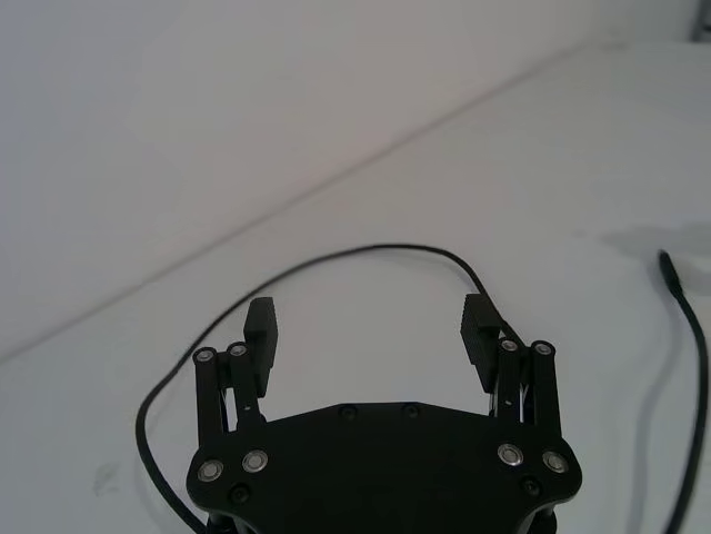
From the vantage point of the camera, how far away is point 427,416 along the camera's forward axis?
0.109m

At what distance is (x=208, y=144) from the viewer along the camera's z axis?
1.382 ft

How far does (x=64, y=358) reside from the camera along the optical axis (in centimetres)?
39.2

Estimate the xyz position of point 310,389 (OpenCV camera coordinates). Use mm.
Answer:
(-31, 86, 309)

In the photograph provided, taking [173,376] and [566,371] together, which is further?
[173,376]

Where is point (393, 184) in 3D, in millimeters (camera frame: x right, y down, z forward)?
(44, -94, 487)

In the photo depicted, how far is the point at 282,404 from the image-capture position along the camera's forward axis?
306 millimetres

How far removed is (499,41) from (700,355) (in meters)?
0.498

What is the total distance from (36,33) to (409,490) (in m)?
0.394

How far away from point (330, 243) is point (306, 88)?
0.170 m

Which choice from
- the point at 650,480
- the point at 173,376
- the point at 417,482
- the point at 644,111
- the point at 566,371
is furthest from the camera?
the point at 644,111

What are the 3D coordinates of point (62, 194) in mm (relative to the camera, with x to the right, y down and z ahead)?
(-246, -63, 365)

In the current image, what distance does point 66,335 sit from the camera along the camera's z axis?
0.411 metres

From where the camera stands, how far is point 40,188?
354 mm

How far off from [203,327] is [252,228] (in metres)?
0.138

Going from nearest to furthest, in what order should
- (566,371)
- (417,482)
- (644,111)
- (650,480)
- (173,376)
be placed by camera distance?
(417,482) → (650,480) → (566,371) → (173,376) → (644,111)

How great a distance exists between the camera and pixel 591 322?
0.956 feet

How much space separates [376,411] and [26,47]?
1.225 ft

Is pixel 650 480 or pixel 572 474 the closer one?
pixel 572 474

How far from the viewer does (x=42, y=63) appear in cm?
32.3

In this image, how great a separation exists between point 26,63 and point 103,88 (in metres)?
0.051

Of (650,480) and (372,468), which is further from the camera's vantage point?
(650,480)

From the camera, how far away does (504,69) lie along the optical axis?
62.5 cm
